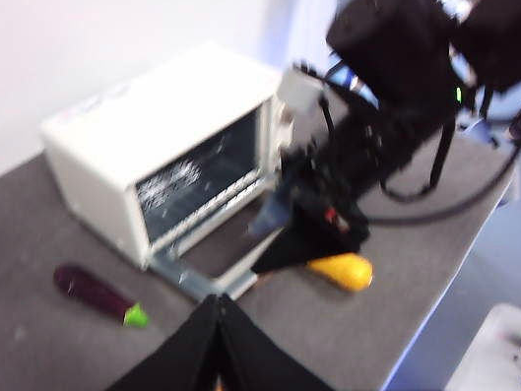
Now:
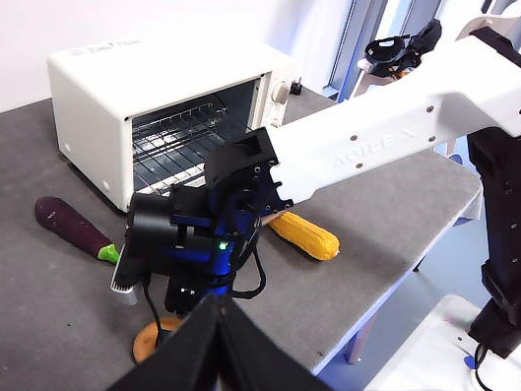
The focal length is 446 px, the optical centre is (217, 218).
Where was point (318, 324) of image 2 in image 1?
[362, 364]
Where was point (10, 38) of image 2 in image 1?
[1, 99]
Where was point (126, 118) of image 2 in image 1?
[128, 187]
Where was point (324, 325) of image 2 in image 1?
[369, 364]
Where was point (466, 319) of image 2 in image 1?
[520, 335]
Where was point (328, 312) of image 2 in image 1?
[371, 348]
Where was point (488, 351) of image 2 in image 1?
out of view
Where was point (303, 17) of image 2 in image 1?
[298, 0]
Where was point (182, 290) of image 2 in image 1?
hidden
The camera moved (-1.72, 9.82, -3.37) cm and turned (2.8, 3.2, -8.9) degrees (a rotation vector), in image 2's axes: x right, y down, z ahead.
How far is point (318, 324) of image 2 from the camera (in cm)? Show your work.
In image 1: (362, 364)
Lens distortion: small
Corrected for the turn = (362, 364) rotated by (-2.8, -3.2, 8.9) degrees = (311, 405)
Parallax in y = 405 − 324 = 81 px
Pixels from centre = 405 − 218 = 187 px
Depth = (focal length × move down − pixels from centre × move ahead) / parallax = (446 × 9.82 − 187 × (-3.37)) / 81 = (4379.72 − (-630.19)) / 81 = 5009.91 / 81 = 61.9 cm
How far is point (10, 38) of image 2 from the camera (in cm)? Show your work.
In image 1: (1, 99)
Lens distortion: small
Corrected for the turn = (1, 99) rotated by (-2.8, -3.2, 8.9) degrees = (-7, 85)
Parallax in y = 85 − 38 = 47 px
Pixels from centre = 85 − 218 = -133 px
Depth = (focal length × move down − pixels from centre × move ahead) / parallax = (446 × 9.82 − (-133) × (-3.37)) / 47 = (4379.72 − 448.21) / 47 = 3931.51 / 47 = 83.6 cm
